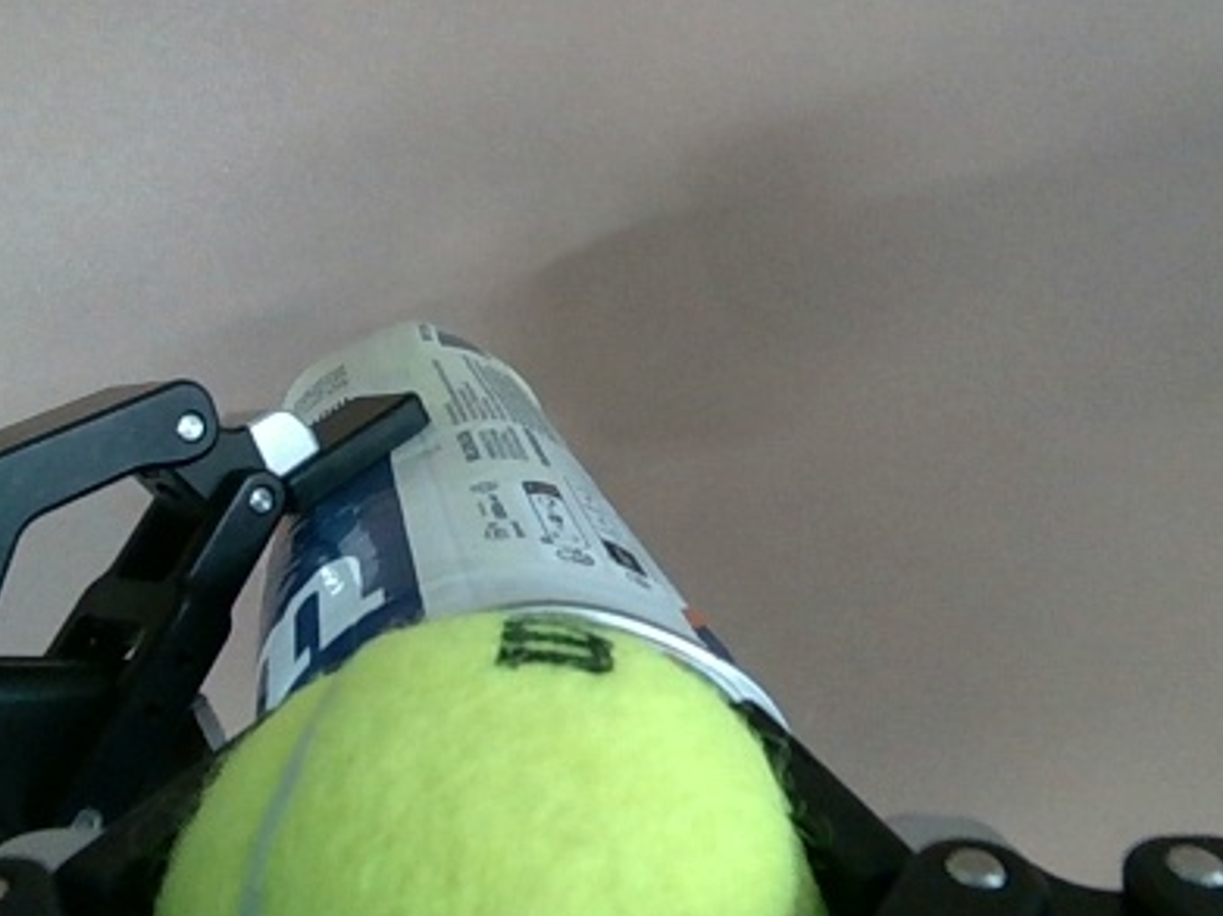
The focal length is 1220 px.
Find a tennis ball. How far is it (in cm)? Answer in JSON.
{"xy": [505, 830], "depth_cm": 10.1}
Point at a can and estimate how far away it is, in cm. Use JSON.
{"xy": [483, 517], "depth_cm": 18.3}
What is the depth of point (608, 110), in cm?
36.2
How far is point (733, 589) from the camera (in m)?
0.400
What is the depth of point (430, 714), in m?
0.112
